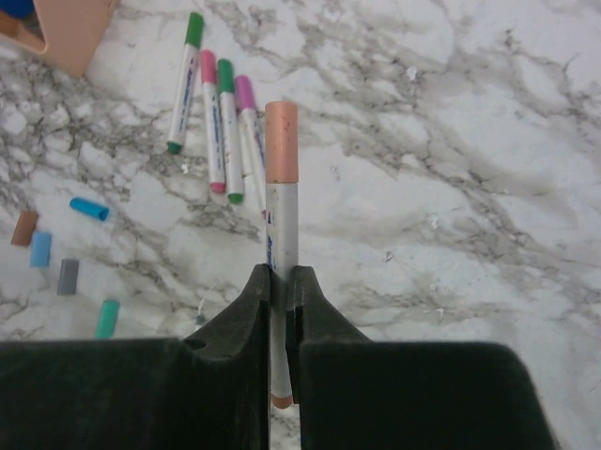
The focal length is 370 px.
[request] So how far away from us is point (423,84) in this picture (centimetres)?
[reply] 30.0 centimetres
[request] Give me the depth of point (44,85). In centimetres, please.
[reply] 33.7 centimetres
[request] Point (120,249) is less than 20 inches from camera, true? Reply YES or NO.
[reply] YES
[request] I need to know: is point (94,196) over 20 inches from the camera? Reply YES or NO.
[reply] NO
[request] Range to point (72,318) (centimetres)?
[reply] 31.6 centimetres
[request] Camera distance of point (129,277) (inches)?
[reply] 12.3 inches
